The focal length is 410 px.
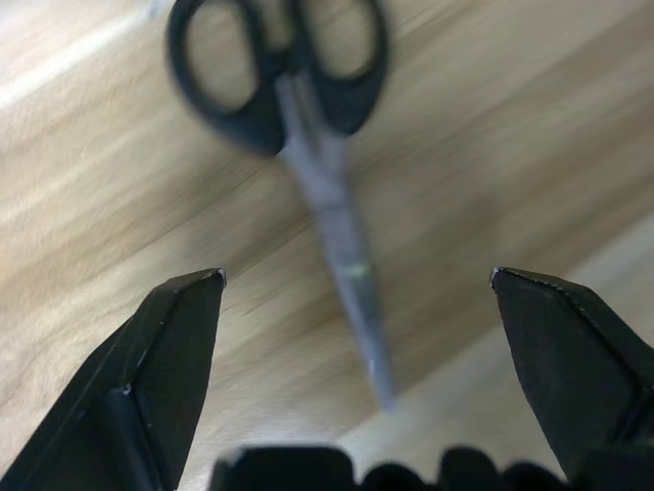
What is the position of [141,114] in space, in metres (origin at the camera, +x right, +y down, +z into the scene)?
(-0.053, -0.039, 0.114)

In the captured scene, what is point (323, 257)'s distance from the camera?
0.12m

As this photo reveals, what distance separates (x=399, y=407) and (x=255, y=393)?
0.04m

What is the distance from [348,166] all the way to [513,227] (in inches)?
2.11

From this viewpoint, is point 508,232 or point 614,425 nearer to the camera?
point 614,425

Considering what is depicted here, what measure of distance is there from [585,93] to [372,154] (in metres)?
0.07

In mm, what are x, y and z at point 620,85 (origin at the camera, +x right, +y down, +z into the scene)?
(94, -52, 125)

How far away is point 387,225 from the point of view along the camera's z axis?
118mm

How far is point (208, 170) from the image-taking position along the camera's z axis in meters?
0.12

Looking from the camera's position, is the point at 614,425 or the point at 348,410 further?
the point at 348,410

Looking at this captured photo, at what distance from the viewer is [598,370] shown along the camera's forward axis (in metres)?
0.07

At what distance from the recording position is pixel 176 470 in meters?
0.07

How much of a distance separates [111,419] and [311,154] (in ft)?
0.27

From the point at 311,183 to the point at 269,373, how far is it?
5.7 cm

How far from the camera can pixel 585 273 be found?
0.12 metres

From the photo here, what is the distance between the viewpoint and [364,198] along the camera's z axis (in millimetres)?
118

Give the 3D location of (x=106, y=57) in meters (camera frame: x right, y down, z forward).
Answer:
(-0.063, -0.055, 0.113)

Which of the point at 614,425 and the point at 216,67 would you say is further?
the point at 216,67

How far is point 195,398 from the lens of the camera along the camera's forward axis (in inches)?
3.23

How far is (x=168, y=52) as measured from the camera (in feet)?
0.38

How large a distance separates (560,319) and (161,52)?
0.401 feet
